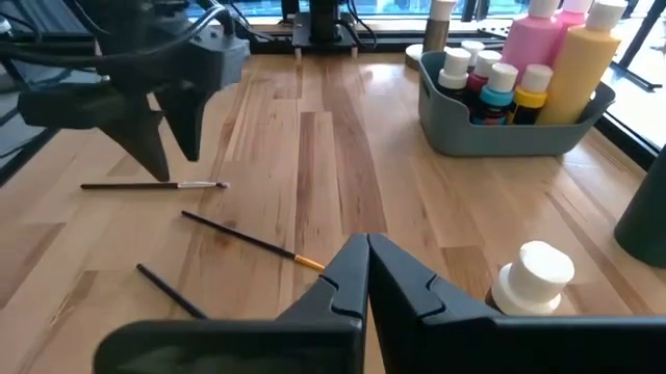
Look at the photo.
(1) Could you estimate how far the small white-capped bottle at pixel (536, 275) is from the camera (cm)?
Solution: roughly 17 cm
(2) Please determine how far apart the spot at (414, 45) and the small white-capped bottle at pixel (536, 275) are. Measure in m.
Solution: roughly 0.57 m
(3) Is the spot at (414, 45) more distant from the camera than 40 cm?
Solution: yes
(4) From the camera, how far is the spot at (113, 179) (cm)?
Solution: roughly 37 cm
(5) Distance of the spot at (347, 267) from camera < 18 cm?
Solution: yes
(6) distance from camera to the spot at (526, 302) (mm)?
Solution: roughly 186 mm
